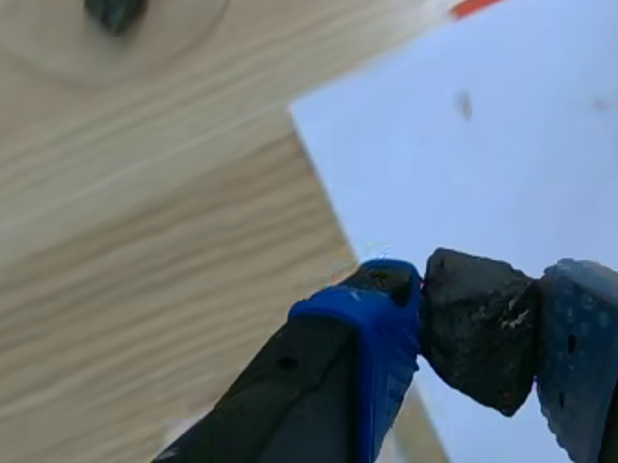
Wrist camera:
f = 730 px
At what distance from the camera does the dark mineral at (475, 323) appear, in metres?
It's 0.138 m away.
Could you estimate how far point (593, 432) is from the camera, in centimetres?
Its depth is about 11.9 cm.
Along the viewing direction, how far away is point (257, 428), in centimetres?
Point (257, 428) sits about 8.8 cm away.
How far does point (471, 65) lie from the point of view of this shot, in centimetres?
It's roughly 22.1 cm from the lens.
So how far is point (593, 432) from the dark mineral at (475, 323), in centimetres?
I get 3.0 cm.
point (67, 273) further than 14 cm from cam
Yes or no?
Yes.
